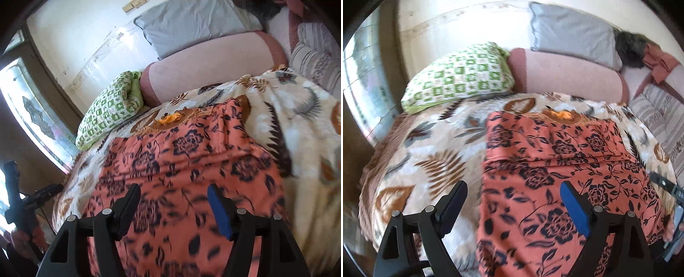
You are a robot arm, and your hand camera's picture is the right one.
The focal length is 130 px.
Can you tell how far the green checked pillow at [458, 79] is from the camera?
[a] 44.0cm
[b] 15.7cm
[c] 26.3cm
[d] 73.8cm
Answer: a
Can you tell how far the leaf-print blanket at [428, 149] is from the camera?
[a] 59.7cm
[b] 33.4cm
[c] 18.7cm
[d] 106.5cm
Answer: b
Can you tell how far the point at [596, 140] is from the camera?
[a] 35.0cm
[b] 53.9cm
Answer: a
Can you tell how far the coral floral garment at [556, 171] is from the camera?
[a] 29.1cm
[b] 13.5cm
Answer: a
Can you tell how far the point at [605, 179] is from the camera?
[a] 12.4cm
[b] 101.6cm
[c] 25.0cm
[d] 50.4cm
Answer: c
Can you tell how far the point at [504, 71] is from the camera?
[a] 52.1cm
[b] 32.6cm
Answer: a
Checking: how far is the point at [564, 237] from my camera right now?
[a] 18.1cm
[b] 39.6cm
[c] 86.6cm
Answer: a
